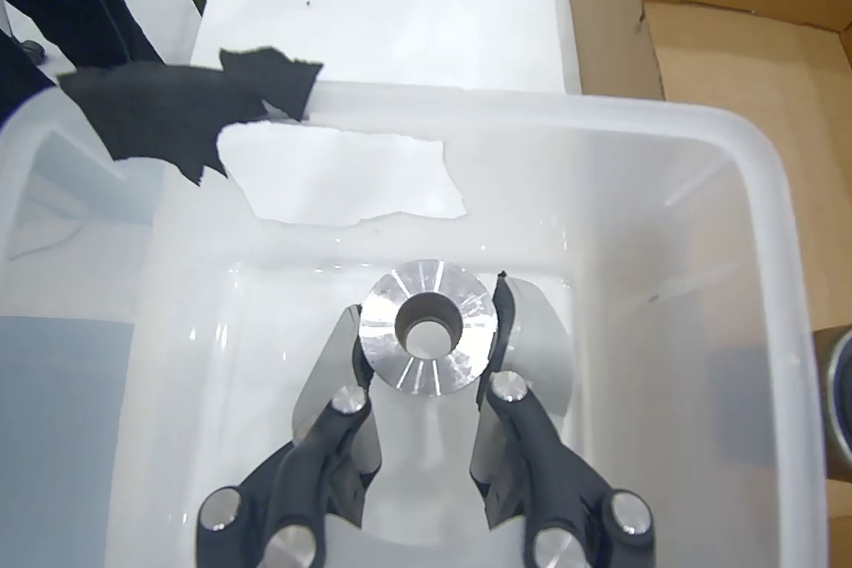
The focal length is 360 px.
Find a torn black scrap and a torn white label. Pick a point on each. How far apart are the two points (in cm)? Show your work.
Torn black scrap: pixel (175, 103), depth ≈ 8.5 cm
Torn white label: pixel (348, 177), depth ≈ 10.9 cm
Offset in the image plane ≈ 3.8 cm
Depth offset = 10.9 - 8.5 = 2.4 cm
Total distance = √(offset in the image plane² + depth offset²) = √(3.8² + 2.4²) = 4.5 cm
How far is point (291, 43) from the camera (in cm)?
20.8
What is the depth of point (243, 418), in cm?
16.2
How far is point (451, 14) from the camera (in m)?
0.21
